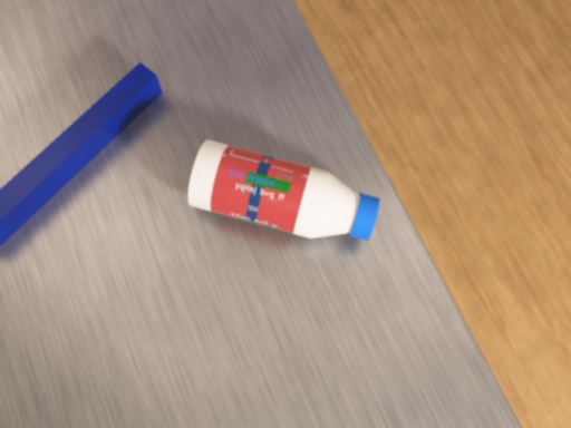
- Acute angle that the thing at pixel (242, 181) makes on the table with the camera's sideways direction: 15 deg
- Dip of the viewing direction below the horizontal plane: 72 deg
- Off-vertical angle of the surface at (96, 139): 1 deg
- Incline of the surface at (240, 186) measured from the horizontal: 24 deg
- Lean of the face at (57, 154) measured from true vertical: 90 deg
